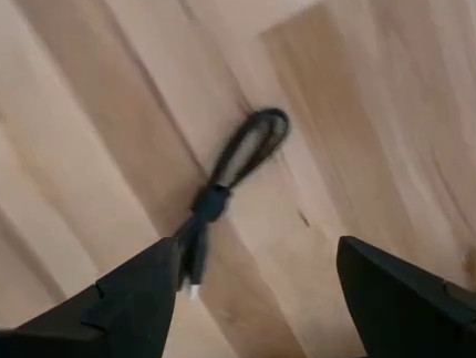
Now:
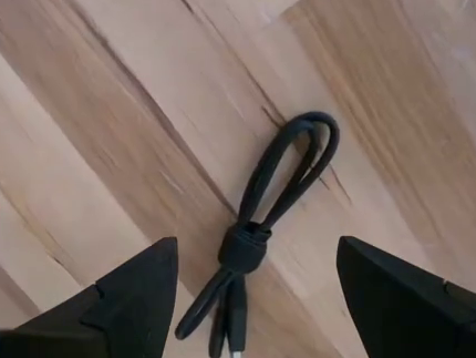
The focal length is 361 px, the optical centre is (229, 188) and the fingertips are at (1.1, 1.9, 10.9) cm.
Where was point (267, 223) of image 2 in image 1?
[231, 187]
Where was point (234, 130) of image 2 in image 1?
[212, 113]
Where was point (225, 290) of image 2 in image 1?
[192, 235]
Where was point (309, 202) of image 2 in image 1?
[264, 174]
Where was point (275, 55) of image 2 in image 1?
[250, 63]
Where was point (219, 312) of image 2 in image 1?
[186, 252]
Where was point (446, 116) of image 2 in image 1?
[363, 122]
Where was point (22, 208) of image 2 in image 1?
[26, 156]
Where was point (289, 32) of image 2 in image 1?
[263, 48]
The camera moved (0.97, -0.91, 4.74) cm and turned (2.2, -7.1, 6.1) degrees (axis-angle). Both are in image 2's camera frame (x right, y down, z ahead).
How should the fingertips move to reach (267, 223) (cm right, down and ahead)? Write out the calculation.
In image 1: (231, 187)
Lens distortion: small
Corrected for the turn = (231, 187) rotated by (-2.2, 7.1, -6.1) degrees = (277, 198)
Shift in y = 198 - 223 = -25 px
Pixels from centre = 198 - 188 = 10 px
Depth = (focal length * move down - pixels from centre * move ahead) / shift = (361 * (-0.91) - 10 * 4.74) / (-25) = (-328.51 - 47.4) / (-25) = -375.91 / (-25) = 15.0 cm
Right of the camera = (x - centre x) * depth / focal length = (267 - 229) * 15.0 / 361 = 1.6 cm
Down from the camera = (y - centre y) * depth / focal length = (223 - 188) * 15.0 / 361 = 1.5 cm
Offset = (right, down, depth) - fingertips = (1.6, 1.5, 15.0) - (1.1, 1.9, 10.9) = (0.5, -0.4, 4.1) cm
Would closing now pinch that exact spot? no
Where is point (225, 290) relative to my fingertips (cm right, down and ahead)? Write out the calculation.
In image 1: (192, 235)
Lens distortion: small
Corrected for the turn = (192, 235) rotated by (-2.2, 7.1, -6.1) degrees = (243, 250)
Shift in y = 250 - 290 = -40 px
Pixels from centre = 250 - 188 = 62 px
Depth = (focal length * move down - pixels from centre * move ahead) / shift = (361 * (-0.91) - 62 * 4.74) / (-40) = (-328.51 - 293.88) / (-40) = -622.39 / (-40) = 15.6 cm
Right of the camera = (x - centre x) * depth / focal length = (225 - 229) * 15.6 / 361 = -0.2 cm
Down from the camera = (y - centre y) * depth / focal length = (290 - 188) * 15.6 / 361 = 4.4 cm
Offset = (right, down, depth) - fingertips = (-0.2, 4.4, 15.6) - (1.1, 1.9, 10.9) = (-1.3, 2.5, 4.7) cm
Would closing now pinch that exact spot? no
